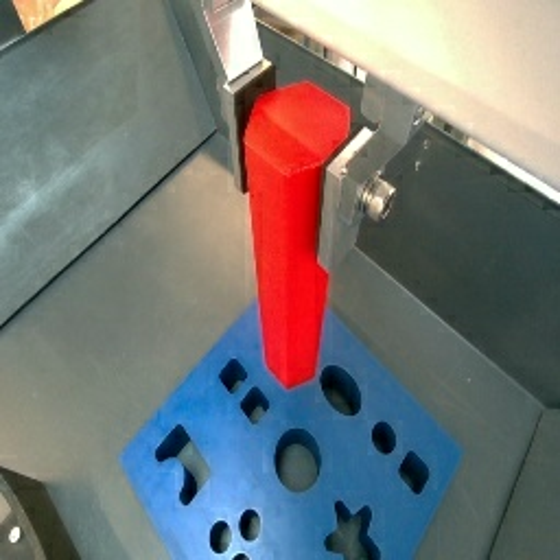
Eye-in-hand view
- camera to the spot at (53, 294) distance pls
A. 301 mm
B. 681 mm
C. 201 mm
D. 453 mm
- D
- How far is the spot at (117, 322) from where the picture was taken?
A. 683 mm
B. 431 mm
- B
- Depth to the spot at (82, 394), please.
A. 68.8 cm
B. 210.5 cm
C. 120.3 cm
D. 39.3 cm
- D
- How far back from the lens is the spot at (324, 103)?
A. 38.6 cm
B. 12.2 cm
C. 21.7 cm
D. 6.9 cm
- B
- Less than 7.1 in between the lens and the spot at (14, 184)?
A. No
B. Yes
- A
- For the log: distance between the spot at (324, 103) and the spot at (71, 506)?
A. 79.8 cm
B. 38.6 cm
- B
